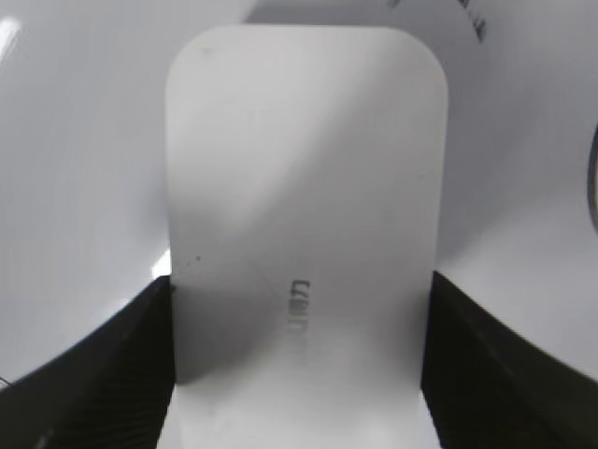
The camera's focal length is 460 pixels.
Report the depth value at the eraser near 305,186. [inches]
3.9 inches
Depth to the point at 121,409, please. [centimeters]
7.8 centimeters
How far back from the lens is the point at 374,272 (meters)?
0.102 meters
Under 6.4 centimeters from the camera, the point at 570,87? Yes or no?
no
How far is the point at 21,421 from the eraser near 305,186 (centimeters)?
6.2 centimeters
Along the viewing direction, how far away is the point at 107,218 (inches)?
6.4 inches
